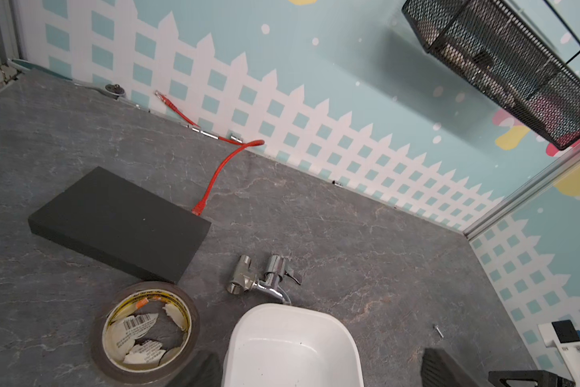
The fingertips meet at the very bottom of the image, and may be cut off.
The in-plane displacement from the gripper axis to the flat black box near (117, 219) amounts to 0.243 m to the left and 0.063 m down.
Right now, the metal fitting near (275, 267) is 0.314 m from the gripper tips.
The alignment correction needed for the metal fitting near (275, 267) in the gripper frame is 0.063 m to the left and 0.159 m down.
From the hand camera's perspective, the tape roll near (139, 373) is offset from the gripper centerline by 0.155 m down.
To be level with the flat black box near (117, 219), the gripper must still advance 0.225 m.
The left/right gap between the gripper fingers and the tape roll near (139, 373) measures 0.172 m to the left.
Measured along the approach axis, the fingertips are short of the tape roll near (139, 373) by 0.103 m.
